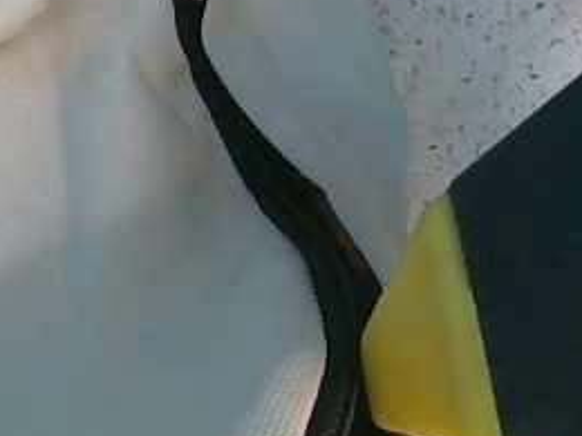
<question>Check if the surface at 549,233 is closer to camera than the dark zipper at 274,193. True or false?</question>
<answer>true</answer>
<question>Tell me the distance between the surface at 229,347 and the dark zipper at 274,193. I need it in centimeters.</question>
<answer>It's about 3.5 cm.</answer>
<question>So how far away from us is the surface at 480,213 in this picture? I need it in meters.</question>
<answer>I'd estimate 0.113 m.</answer>
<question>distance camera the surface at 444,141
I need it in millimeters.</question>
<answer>239 mm.</answer>
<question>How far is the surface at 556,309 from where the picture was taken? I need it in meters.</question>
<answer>Estimated at 0.104 m.</answer>
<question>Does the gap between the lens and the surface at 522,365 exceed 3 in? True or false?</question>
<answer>true</answer>
